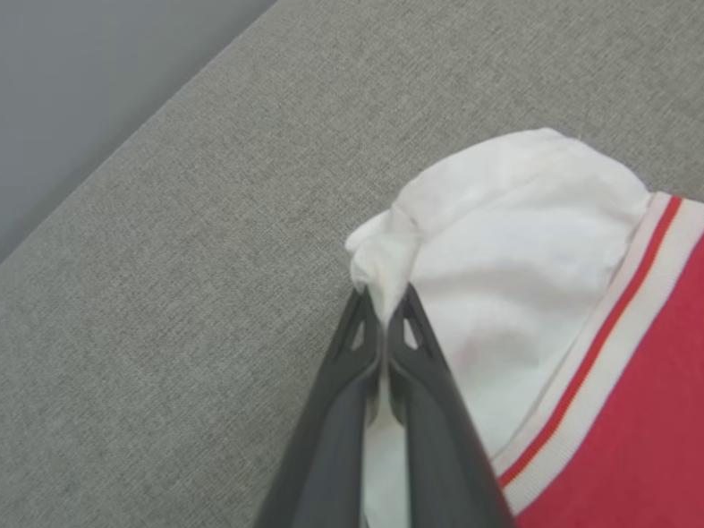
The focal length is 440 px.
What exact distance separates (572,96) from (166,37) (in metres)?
0.37

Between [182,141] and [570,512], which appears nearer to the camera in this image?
[570,512]

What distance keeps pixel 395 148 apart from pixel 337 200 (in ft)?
0.11

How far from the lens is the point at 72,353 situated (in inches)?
7.21

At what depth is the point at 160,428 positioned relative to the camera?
0.544 feet

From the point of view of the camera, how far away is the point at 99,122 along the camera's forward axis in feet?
1.38

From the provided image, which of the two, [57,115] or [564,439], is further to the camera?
[57,115]

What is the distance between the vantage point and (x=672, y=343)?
142 millimetres

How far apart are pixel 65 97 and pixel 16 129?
0.05m

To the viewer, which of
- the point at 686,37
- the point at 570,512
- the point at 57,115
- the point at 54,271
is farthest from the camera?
the point at 57,115

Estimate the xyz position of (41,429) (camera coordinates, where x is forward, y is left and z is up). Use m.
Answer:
(0.176, 0.125, -0.067)

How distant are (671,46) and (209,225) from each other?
8.05 inches

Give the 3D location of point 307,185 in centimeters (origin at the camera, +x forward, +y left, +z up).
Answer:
(18.2, 1.8, 3.3)

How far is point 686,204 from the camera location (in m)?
0.14

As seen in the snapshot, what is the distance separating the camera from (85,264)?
0.644 feet

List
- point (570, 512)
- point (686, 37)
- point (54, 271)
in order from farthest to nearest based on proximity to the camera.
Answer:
point (54, 271), point (686, 37), point (570, 512)

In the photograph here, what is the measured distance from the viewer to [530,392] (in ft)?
0.48

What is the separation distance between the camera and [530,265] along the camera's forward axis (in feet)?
0.49

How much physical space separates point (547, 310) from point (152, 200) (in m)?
0.17

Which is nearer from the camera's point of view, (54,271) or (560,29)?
(560,29)

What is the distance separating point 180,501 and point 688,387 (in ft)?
0.59

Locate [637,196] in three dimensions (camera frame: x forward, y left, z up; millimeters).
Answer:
(153, -104, 25)

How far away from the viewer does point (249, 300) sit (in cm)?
17.3
